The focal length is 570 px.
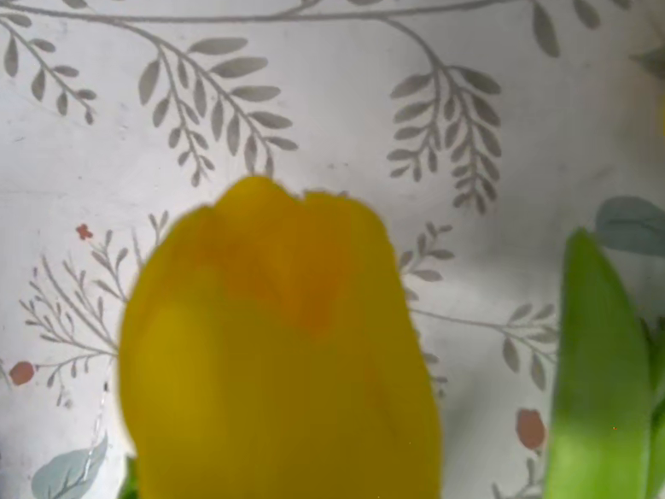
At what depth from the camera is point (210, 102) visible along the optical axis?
119 mm

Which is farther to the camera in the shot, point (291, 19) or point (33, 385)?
point (33, 385)

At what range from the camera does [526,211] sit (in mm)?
118

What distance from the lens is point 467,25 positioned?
10.9cm

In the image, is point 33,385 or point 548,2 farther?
point 33,385

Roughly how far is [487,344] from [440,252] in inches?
0.85

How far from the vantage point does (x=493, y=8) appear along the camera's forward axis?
10.7 cm

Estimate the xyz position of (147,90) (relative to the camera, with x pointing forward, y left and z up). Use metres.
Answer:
(0.120, 0.040, 0.032)

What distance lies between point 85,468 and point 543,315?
123 millimetres

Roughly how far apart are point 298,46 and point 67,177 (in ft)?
0.199

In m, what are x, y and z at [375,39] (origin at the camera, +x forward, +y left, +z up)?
(0.112, -0.008, 0.039)

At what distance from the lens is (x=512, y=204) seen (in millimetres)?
118

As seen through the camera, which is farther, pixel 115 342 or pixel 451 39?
pixel 115 342

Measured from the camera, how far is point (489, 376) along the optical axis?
5.08 inches

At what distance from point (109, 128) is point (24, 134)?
0.071 ft

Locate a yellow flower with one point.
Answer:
(281, 408)

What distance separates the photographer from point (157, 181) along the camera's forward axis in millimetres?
126

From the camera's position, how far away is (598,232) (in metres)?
0.117
